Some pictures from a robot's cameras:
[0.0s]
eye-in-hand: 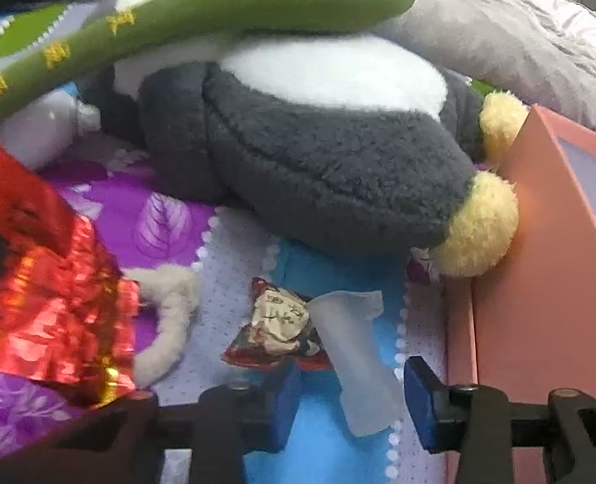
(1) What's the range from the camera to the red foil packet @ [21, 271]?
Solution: About 11 centimeters
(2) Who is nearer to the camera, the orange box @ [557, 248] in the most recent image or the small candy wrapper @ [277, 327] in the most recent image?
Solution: The orange box
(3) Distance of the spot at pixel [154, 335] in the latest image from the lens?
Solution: About 20 centimeters
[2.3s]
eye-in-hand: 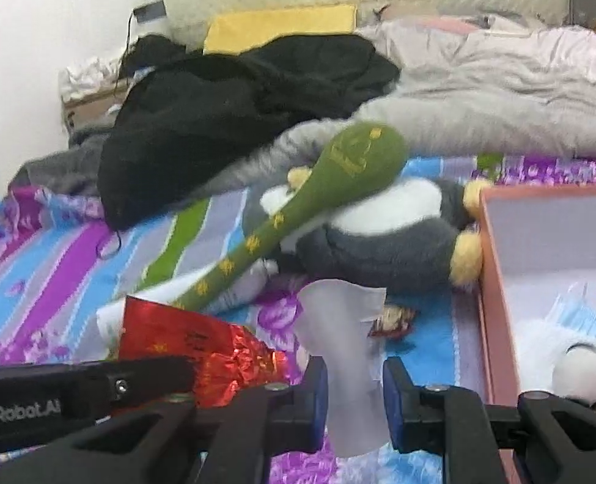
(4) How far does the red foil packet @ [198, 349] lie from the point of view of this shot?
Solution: About 20 centimeters
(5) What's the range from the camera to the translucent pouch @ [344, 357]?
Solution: About 15 centimeters
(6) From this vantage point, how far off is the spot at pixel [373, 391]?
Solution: About 15 centimeters
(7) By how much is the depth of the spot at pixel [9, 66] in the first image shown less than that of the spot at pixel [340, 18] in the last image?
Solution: 148 centimeters
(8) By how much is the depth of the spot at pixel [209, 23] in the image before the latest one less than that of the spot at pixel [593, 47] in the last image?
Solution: 80 centimeters
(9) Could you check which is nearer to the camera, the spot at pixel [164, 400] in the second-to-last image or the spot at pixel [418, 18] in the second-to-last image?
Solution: The spot at pixel [164, 400] in the second-to-last image
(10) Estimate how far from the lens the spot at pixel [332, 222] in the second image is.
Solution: About 52 centimeters
